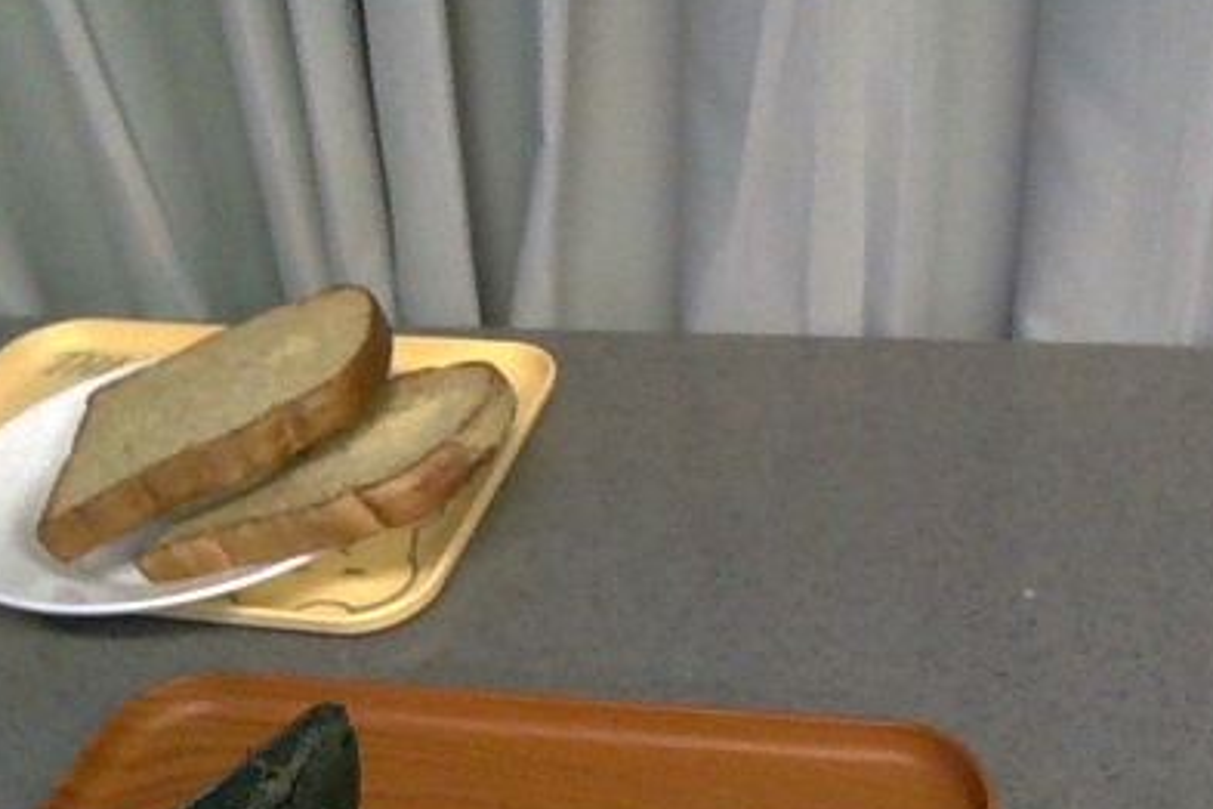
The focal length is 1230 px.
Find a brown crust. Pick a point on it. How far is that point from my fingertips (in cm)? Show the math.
Where the fingertips would meet: at (863, 744), depth ~ 10.0 cm
Brown crust: at (214, 467), depth ~ 46.5 cm
Ahead = object depth - fingertip depth = 46.5 - 10.0 = 36.5 cm
Right of the fingertips ~ -21.7 cm
Down from the fingertips ~ -2.3 cm
Straight-line distance = sqrt(ahead**2 + right**2 + down**2) = sqrt(36.5**2 + (-21.7)**2 + (-2.3)**2) = 42.5 cm
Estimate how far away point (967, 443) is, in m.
0.593
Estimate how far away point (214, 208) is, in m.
0.695
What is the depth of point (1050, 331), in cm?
65.9
